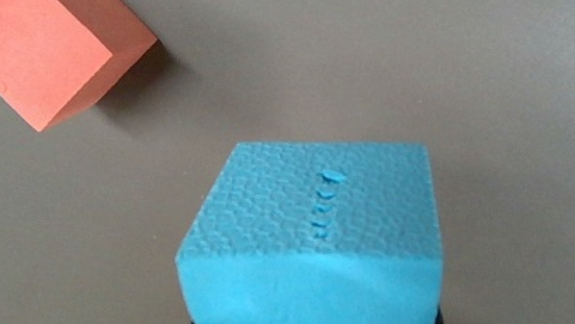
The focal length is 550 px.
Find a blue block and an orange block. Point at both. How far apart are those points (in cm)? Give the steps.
Blue block: pixel (311, 259), depth ≈ 11.5 cm
Orange block: pixel (48, 37), depth ≈ 26.1 cm
Gap in the image plane ≈ 15.7 cm
Depth gap = 26.1 - 11.5 = 14.6 cm
Straight-line distance = sqrt(gap in the image plane^2 + depth gap^2) = sqrt(15.7^2 + 14.6^2) = 21.4 cm
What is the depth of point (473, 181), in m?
0.339
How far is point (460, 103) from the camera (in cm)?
32.5
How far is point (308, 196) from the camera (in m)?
0.136
